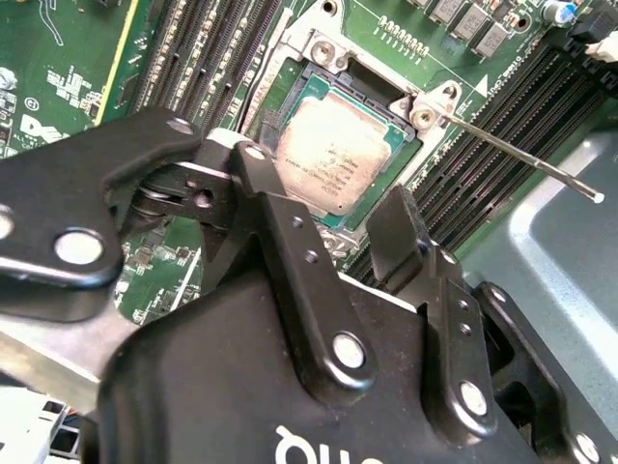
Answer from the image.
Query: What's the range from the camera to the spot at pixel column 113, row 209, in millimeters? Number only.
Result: 82
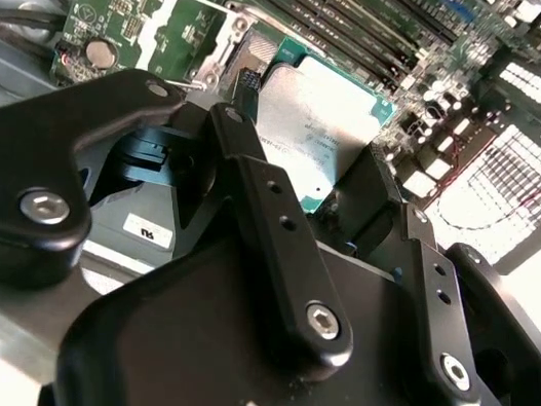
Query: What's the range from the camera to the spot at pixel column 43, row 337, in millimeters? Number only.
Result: 61
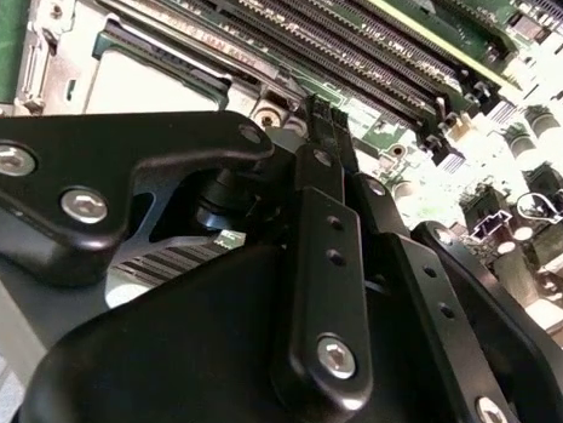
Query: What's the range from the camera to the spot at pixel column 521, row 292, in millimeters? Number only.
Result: 176
